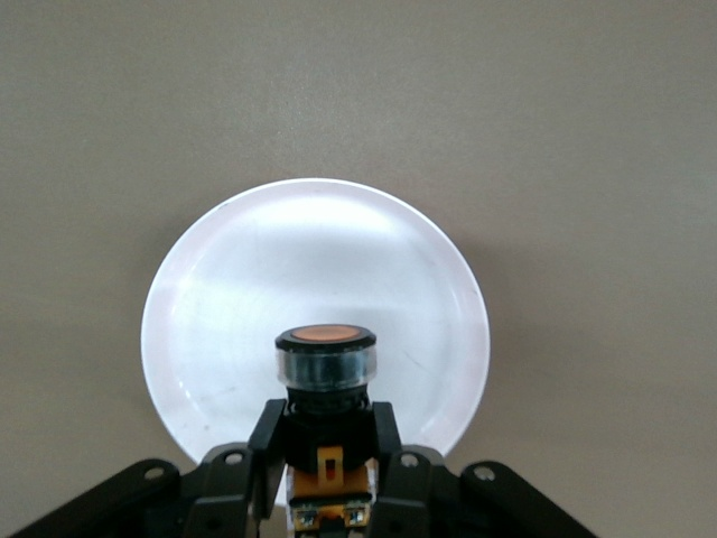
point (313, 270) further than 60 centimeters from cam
No.
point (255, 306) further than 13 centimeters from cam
Yes.
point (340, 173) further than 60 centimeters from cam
No.
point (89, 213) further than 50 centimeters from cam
No.
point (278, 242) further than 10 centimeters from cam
Yes.
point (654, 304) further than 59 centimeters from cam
No.
